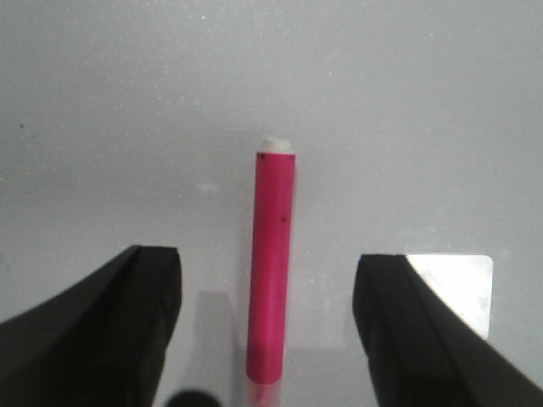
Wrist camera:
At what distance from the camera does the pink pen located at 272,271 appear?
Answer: It's roughly 162 mm from the lens.
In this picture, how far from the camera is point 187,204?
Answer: The depth is 174 mm.
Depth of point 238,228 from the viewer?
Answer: Depth: 175 mm.
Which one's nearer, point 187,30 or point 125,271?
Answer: It's point 125,271.
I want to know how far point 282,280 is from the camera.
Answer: Around 165 mm.
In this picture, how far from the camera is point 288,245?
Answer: 166 mm from the camera.
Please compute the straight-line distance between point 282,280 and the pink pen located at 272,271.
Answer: It's about 6 mm.
